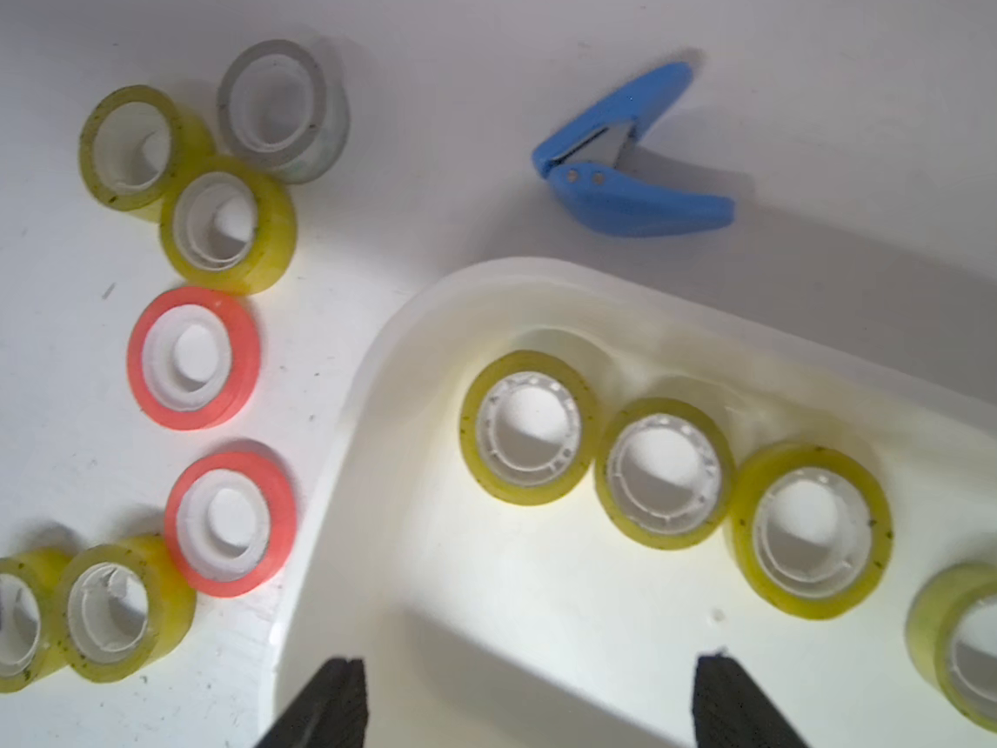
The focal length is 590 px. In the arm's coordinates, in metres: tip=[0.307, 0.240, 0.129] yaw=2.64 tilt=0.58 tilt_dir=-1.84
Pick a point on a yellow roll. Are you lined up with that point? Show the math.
Yellow roll: pixel (124, 603)
Spot straight below the gripper: (574, 536)
Error right in the picture ≈ -0.182 m
Error up in the picture ≈ -0.030 m
Picture right, in the arm's axes = (cos(yaw), sin(yaw)) = (cos(2.64), sin(2.64)) = (-0.877, 0.481)
Picture up, in the arm's axes = (-sin(yaw), cos(yaw)) = (-0.481, -0.877)
Move = error right × picture right + error up × picture up = -0.182 × (-0.877, 0.481) + (-0.030) × (-0.481, -0.877) = (0.174, -0.061) m
New position = tip + move = (0.307, 0.240) + (0.174, -0.061) = (0.481, 0.179) m
Length of the move = √(0.174² + (-0.061)²) = 0.184 m
Lined up (within 0.02 m)? 0.184 ≥ 0.02, so no
